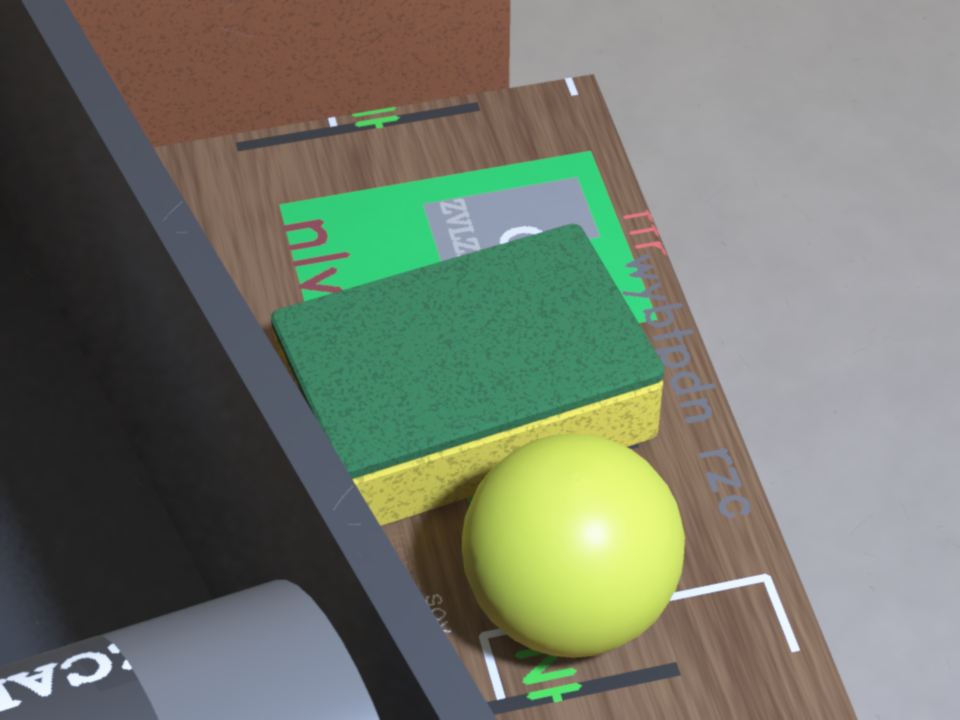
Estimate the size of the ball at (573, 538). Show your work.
Physical size: about 6.5 cm
Edges: (573, 434), (573, 656)
Apparent size = 656 - 434 = 222 px
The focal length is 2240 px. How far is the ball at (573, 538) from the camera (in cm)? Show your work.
Distance from the camera = focal length * physical size / apparent size = 2240 * 6.5 / 222 = 65.6 cm
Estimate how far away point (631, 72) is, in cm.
207.9
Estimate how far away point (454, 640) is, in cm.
68.9
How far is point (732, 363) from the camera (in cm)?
185.1
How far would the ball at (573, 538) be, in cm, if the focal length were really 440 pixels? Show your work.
Distance from the camera = focal length * physical size / apparent size = 440 * 6.5 / 222 = 12.9 cm
